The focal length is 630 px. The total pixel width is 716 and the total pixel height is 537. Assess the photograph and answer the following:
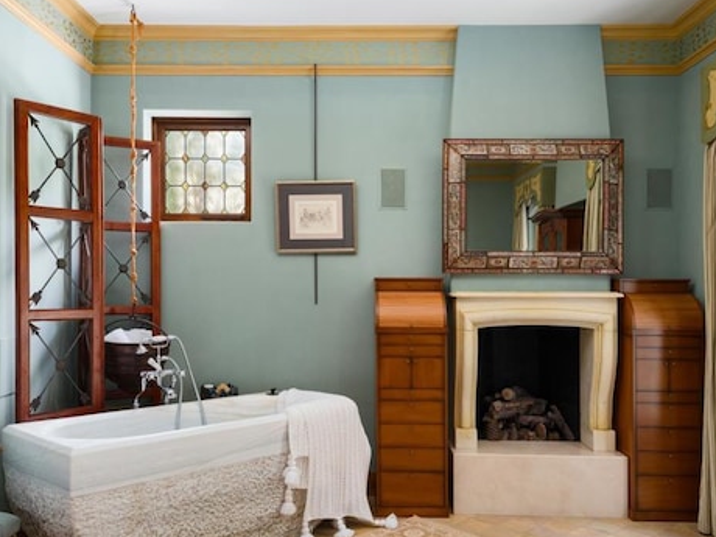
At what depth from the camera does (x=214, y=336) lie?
421 cm

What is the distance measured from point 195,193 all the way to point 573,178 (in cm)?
253

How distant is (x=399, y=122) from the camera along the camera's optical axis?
4.31m

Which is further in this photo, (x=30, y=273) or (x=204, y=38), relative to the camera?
(x=204, y=38)

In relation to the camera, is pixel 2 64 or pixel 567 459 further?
pixel 567 459

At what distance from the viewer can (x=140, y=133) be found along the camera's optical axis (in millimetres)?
4250

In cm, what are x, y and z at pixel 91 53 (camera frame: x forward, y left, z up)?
(419, 176, 141)

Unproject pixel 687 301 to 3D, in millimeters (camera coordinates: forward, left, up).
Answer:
(3879, -2005, -203)

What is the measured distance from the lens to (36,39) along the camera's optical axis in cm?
352

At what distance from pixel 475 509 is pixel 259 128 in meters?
2.83

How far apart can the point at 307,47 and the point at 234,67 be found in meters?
0.51

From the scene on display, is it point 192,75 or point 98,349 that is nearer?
point 98,349

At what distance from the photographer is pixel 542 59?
4165mm

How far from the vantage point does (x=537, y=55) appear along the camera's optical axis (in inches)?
164

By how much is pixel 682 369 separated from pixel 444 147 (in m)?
1.97

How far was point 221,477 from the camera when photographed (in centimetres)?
298

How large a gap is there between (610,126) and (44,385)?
3903 mm

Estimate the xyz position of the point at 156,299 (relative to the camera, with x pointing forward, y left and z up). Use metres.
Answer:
(4.04, 1.30, -0.20)

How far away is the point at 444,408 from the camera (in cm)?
376

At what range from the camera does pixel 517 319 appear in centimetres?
397

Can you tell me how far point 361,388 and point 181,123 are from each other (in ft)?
7.26
